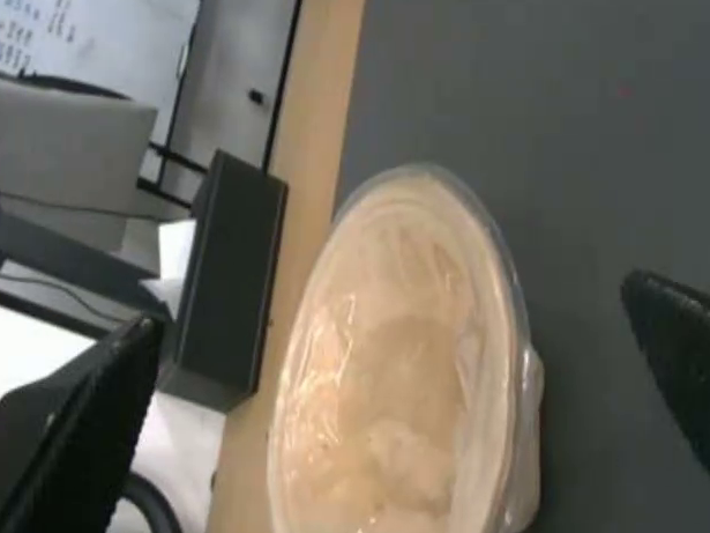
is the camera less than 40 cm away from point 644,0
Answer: yes
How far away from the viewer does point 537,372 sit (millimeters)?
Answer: 221
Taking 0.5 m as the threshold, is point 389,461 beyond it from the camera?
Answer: no
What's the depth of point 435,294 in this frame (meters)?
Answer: 0.248
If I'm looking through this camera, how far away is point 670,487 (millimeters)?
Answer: 172
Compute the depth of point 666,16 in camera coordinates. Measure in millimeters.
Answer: 212
